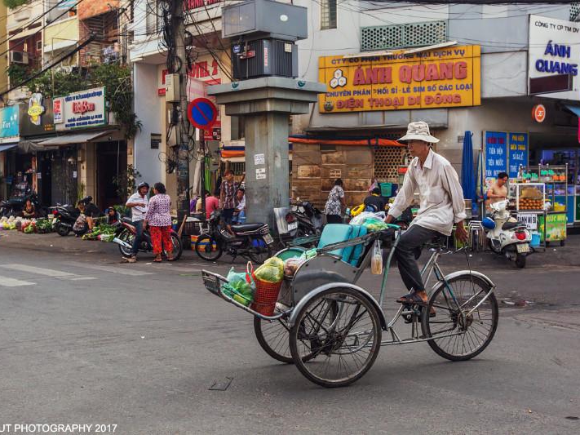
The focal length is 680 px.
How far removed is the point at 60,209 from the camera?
20595 mm

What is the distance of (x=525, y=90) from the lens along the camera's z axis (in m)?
15.9

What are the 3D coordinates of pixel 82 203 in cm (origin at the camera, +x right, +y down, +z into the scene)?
(-635, -42, 2084)

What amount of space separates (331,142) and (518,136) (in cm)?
489

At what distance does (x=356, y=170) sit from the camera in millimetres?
18203

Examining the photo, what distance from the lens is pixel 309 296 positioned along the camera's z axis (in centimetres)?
487

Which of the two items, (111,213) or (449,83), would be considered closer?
(449,83)

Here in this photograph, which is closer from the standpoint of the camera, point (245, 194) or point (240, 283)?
point (240, 283)

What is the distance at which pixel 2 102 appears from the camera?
34508 mm

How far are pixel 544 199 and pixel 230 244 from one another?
7170mm

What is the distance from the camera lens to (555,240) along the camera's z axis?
15.5 metres

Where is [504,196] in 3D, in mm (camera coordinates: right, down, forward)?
(4630, -458, 14599)

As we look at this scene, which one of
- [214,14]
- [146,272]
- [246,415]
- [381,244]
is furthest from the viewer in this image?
[214,14]

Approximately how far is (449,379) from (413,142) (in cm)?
196

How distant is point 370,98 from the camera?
17.8 m

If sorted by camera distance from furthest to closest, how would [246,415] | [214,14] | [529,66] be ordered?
[214,14] > [529,66] > [246,415]

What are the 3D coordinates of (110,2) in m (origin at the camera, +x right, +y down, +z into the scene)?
(-7.19, -8.63, 27.25)

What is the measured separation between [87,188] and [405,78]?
14.6 meters

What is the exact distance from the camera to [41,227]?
876 inches

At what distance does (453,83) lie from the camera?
16.7 meters

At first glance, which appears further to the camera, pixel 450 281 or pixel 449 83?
pixel 449 83

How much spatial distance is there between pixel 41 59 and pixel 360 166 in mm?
19728

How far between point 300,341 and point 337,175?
13.5 meters
